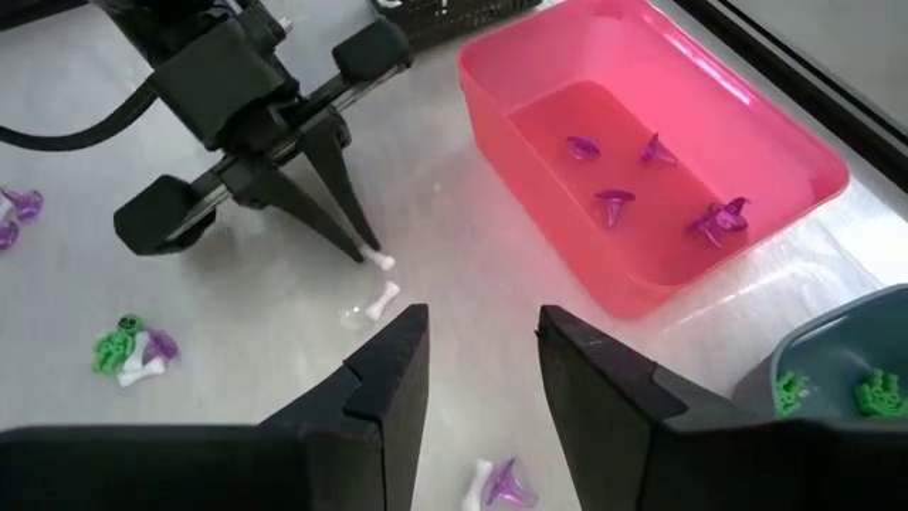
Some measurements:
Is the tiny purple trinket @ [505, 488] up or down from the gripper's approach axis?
You'd move down.
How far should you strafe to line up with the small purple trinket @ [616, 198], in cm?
Maybe 9.2 cm to the right.
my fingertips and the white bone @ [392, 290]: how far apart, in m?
Looks like 0.169 m.
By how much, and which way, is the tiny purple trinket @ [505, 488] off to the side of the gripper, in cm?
1.5 cm to the right, roughly.
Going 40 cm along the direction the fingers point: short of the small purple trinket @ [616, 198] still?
nope
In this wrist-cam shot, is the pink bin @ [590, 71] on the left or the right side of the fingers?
It's right for the pink bin @ [590, 71].
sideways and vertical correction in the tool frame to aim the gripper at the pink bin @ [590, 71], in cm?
Go 9.0 cm to the right and 6.1 cm up.
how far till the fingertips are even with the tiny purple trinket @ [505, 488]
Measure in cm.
6.9 cm.
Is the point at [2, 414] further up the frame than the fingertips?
Nope.
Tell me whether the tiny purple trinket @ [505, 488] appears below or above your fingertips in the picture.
The tiny purple trinket @ [505, 488] appears below the fingertips in the picture.
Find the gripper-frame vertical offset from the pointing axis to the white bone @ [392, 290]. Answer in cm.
It's 6.1 cm down in the gripper's frame.
